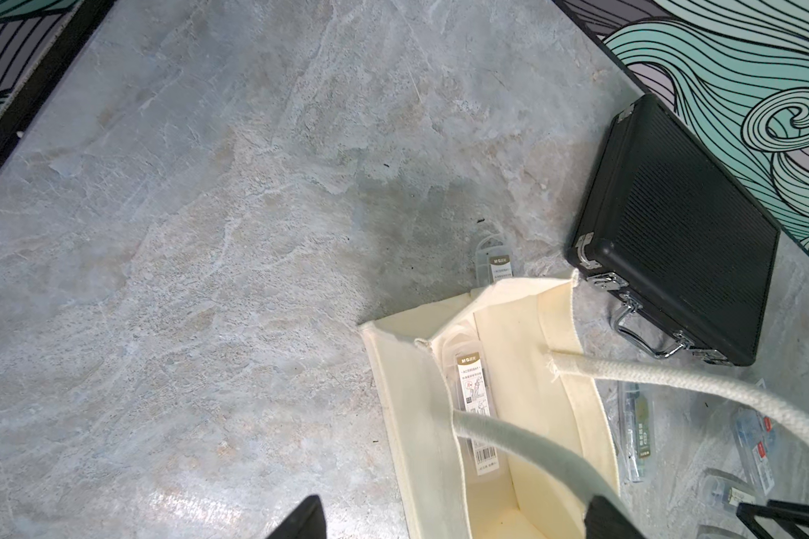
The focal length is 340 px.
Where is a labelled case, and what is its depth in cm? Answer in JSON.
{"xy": [673, 241], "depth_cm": 41.7}
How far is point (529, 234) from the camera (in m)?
0.407
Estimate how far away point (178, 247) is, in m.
0.276
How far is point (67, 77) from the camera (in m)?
0.258
